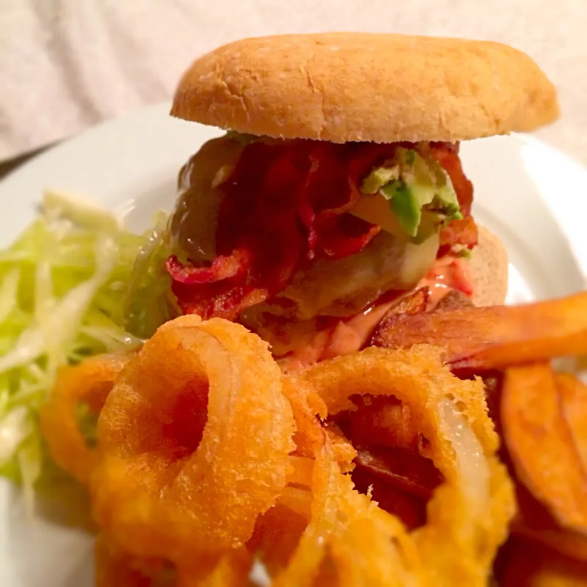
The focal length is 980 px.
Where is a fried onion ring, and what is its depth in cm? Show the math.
Location: (169, 451)
Endpoints: (154, 556), (231, 323)
Apparent span = √((231 − 154)² + (556 − 323)²) = 245 px
True span ≈ 5.9 cm
Depth = focal length × true span ÷ apparent span = 980 × 5.9 ÷ 245 = 23.6 cm
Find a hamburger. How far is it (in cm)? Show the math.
Location: (341, 180)
Endpoints: (173, 287), (531, 60)
Apparent span = √((531 − 173)² + (287 − 60)²) = 424 px
True span ≈ 12.0 cm
Depth = focal length × true span ÷ apparent span = 980 × 12.0 ÷ 424 = 27.7 cm
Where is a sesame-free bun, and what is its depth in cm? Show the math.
Location: (367, 87)
Endpoints: (177, 87), (553, 90)
Apparent span = √((553 − 177)² + (90 − 87)²) = 376 px
True span ≈ 9.6 cm
Depth = focal length × true span ÷ apparent span = 980 × 9.6 ÷ 376 = 25.0 cm
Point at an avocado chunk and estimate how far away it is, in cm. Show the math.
Location: (416, 193)
Endpoints: (385, 165), (449, 221)
Apparent span = √((449 − 385)² + (221 − 165)²) = 85 px
True span ≈ 2.3 cm
Depth = focal length × true span ÷ apparent span = 980 × 2.3 ÷ 85 = 26.5 cm
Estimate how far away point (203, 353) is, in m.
0.24
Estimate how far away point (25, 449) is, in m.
0.29
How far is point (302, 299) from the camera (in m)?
0.29
